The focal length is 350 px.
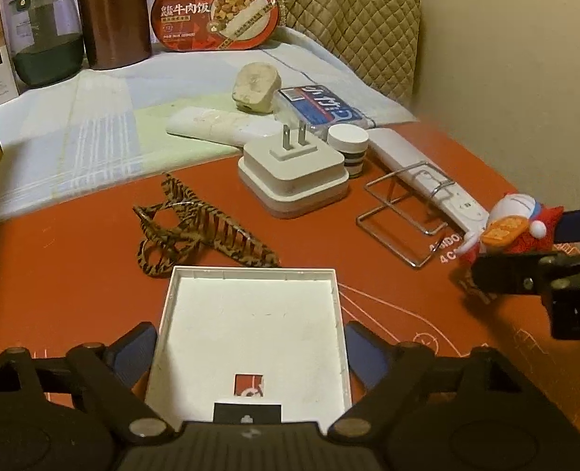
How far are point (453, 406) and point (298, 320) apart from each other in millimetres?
103

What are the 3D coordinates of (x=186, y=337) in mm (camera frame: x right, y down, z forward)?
(-46, 47, 149)

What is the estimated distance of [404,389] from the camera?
74 mm

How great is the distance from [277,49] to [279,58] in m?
0.05

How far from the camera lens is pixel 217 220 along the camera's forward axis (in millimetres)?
194

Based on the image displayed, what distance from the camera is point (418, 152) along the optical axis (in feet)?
0.87

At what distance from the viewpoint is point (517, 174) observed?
2.289 ft

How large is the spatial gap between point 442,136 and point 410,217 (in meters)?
0.16

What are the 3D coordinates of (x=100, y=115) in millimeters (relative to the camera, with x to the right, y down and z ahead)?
(-203, -133, 324)

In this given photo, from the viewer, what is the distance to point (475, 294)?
0.19 meters

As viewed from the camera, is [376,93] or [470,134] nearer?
[376,93]

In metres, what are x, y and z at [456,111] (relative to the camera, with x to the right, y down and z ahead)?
(0.437, -0.318, 0.792)

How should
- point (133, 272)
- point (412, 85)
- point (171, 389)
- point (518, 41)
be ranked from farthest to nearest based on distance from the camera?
point (412, 85), point (518, 41), point (133, 272), point (171, 389)

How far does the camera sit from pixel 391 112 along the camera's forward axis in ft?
1.17

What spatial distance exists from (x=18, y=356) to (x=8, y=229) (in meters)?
0.18

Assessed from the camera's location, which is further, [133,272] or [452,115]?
[452,115]

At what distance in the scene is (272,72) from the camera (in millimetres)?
315

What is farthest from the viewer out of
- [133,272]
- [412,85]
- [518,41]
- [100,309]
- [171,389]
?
[412,85]

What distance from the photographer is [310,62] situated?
0.46 metres

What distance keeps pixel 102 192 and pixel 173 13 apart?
0.40 metres

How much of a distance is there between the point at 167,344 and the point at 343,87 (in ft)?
1.19

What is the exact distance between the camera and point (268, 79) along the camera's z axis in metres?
0.32

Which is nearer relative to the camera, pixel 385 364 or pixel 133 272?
pixel 385 364
